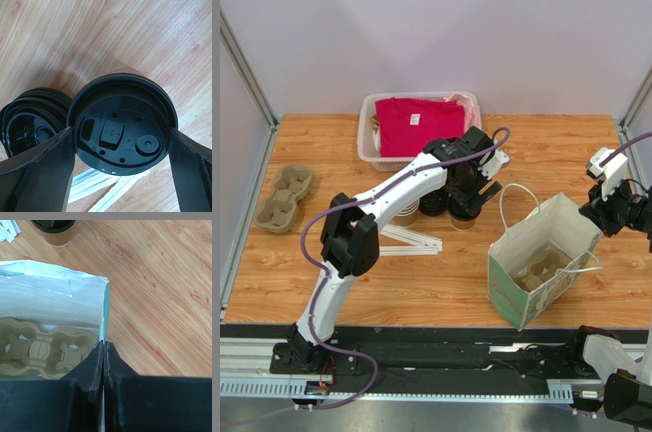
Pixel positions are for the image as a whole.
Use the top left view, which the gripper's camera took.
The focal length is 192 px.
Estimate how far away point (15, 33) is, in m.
0.214
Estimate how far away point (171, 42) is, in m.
0.211
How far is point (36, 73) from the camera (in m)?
0.231
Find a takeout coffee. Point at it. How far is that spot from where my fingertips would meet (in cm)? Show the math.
Where the fingertips would meet: at (121, 132), depth: about 14.9 cm
Takeout coffee: at (122, 128), depth: about 14.0 cm
Forward = object depth - fingertip depth = 14.0 - 14.9 = -0.9 cm
Right of the fingertips: about 0.0 cm
Down from the fingertips: about -0.4 cm
Distance = sqrt(forward^2 + right^2 + down^2) = sqrt((-0.9)^2 + 0.0^2 + (-0.4)^2) = 1.0 cm
